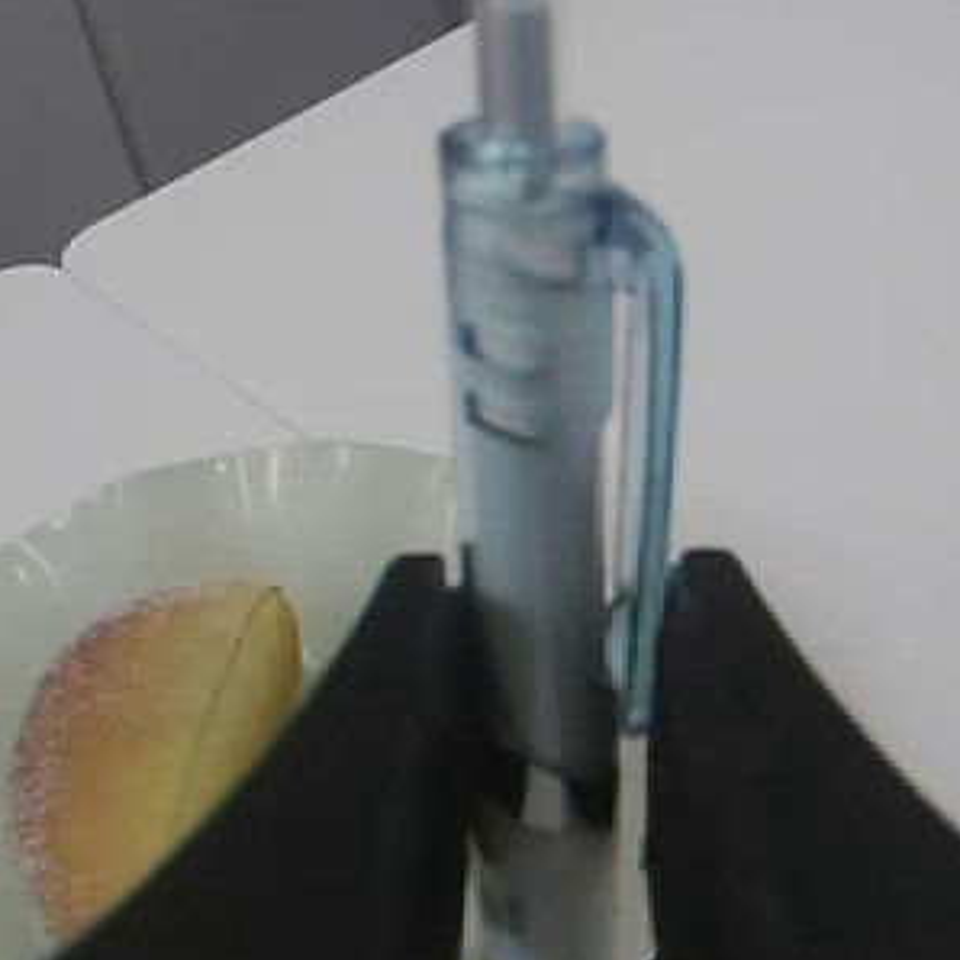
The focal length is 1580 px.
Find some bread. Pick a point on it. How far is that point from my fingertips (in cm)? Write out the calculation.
Where the fingertips would meet: at (551, 598), depth ≈ 12.1 cm
Bread: at (156, 736), depth ≈ 39.7 cm
Forward = object depth - fingertip depth = 39.7 - 12.1 = 27.6 cm
Right of the fingertips ≈ -10.1 cm
Down from the fingertips ≈ 9.2 cm
Distance = √(forward² + right² + down²) = √(27.6² + (-10.1)² + 9.2²) = 30.8 cm
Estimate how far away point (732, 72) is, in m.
0.79
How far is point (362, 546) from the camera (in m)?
0.48
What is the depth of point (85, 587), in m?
0.48
